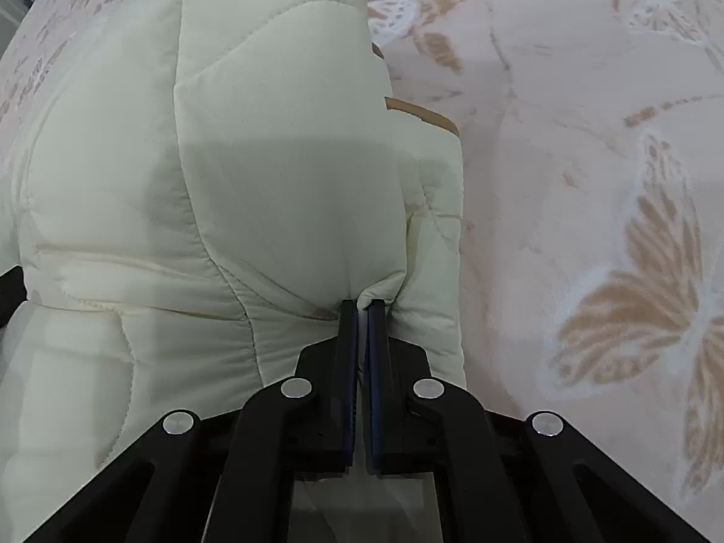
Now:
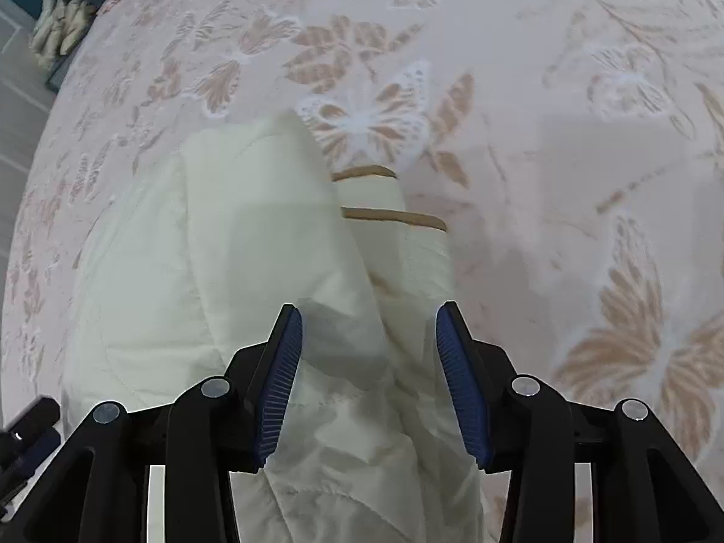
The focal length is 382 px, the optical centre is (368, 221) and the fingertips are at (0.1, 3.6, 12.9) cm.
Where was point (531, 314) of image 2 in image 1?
[535, 239]
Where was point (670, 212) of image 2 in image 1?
[707, 146]
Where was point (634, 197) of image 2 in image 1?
[667, 117]
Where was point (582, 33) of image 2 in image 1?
out of view
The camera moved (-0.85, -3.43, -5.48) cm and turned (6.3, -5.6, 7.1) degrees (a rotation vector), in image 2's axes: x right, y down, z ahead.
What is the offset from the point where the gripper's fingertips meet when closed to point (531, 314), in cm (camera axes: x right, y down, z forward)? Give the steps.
Match in image 1: (535, 239)
Lens distortion: too large to triangulate
Depth by eye ≈ 17.2 cm
Right of the camera ≈ 8.1 cm
Down from the camera ≈ 4.6 cm
From the fingertips = (right, down, depth) - fingertips = (8.1, 4.6, 17.2) - (0.1, 3.6, 12.9) = (8.0, 1.0, 4.3) cm
Is that point where the fingertips would close? no
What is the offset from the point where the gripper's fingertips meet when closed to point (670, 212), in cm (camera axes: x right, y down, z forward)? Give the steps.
Match in image 1: (707, 146)
Lens distortion: too large to triangulate
Depth by eye ≈ 15.6 cm
Right of the camera ≈ 16.1 cm
Down from the camera ≈ -0.5 cm
From the fingertips = (right, down, depth) - fingertips = (16.1, -0.5, 15.6) - (0.1, 3.6, 12.9) = (16.0, -4.1, 2.7) cm
Is that point where the fingertips would close? no
